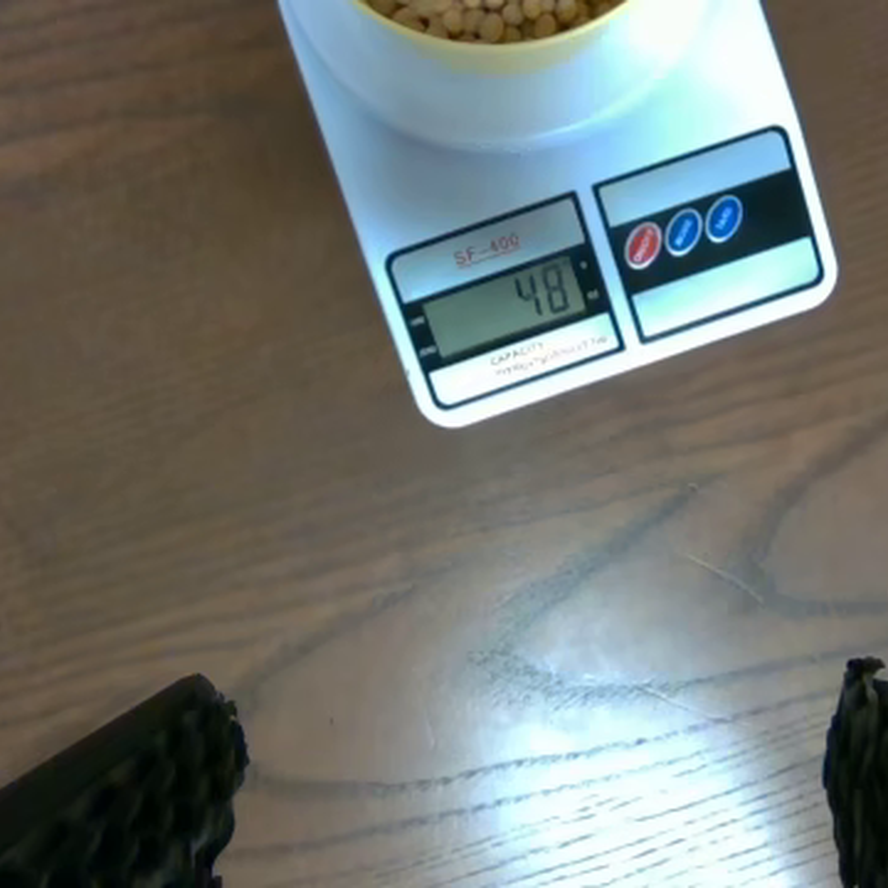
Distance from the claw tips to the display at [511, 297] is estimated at nineteen centimetres.
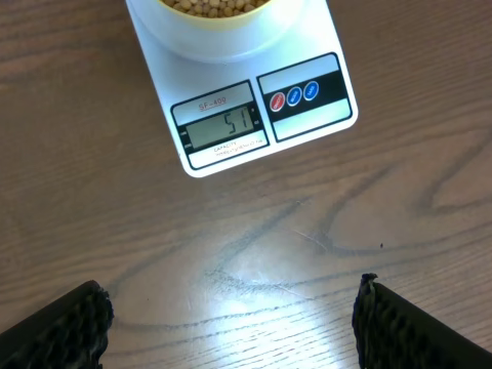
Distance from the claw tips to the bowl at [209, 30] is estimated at nineteen centimetres.
